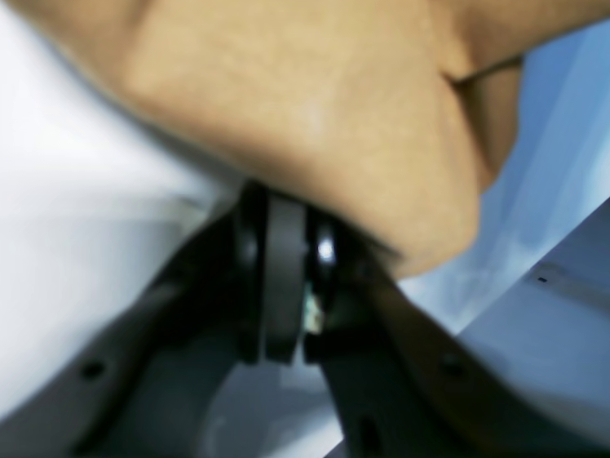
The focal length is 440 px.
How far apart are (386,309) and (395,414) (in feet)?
0.057

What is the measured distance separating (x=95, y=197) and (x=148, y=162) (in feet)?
0.049

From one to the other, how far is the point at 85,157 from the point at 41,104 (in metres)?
0.014

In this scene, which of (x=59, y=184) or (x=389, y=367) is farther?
(x=59, y=184)

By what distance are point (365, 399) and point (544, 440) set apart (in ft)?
0.102

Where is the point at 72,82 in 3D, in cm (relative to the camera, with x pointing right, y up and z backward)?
(-4.8, 3.1, -8.9)

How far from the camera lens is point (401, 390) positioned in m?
0.066

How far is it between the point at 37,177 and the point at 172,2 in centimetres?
4.7

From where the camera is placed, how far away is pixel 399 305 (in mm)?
79

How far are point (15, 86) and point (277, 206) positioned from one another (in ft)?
0.188

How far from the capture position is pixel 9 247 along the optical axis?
0.314 feet

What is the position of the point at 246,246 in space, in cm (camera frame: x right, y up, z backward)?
(-1.2, -0.4, -9.3)

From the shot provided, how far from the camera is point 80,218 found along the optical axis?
102 millimetres

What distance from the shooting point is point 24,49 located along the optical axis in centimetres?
8.2

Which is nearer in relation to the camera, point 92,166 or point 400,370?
point 400,370

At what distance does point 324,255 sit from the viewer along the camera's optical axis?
0.305ft

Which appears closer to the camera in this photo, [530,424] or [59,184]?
[530,424]

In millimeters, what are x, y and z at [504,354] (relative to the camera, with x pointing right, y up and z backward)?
(724, -460, -1664)

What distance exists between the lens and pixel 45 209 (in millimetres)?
97

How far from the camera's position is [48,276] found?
0.104 metres

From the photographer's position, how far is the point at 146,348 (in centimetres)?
6.7
